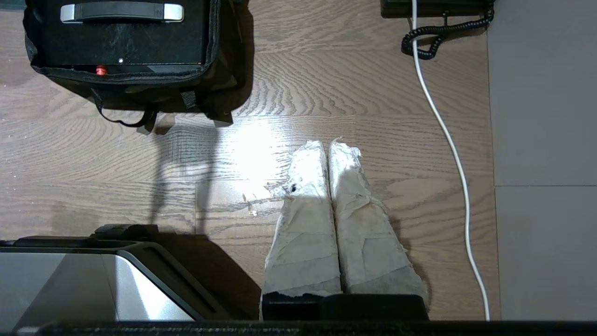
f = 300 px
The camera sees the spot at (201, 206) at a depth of 609 millimetres.
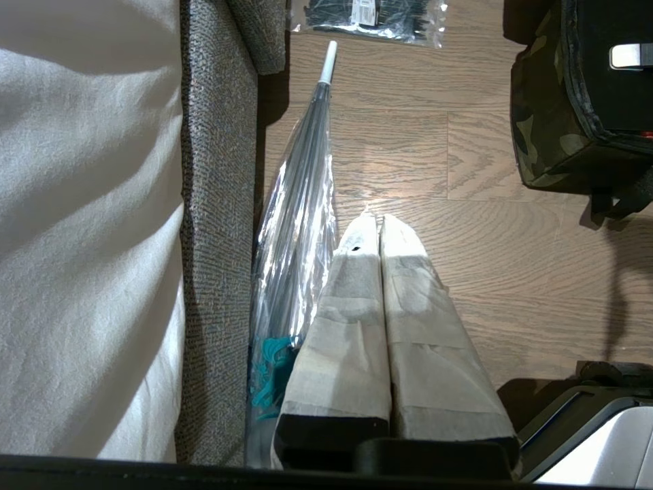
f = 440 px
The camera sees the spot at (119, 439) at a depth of 218 millimetres.
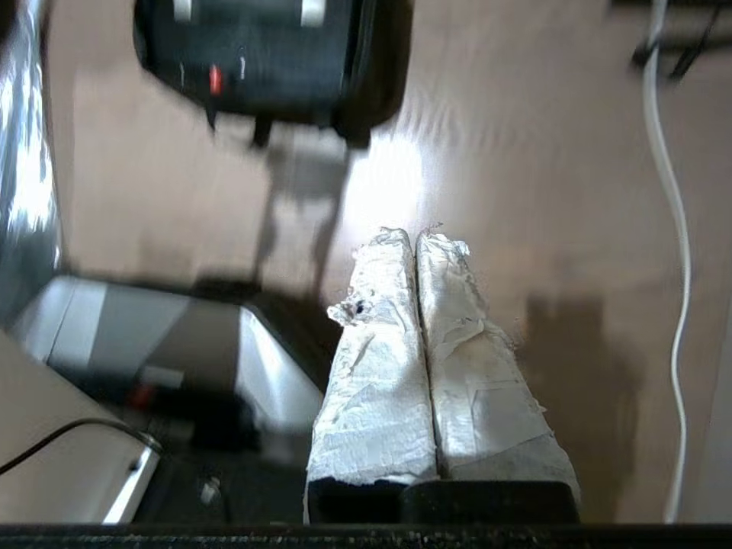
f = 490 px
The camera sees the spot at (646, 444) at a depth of 717 millimetres.
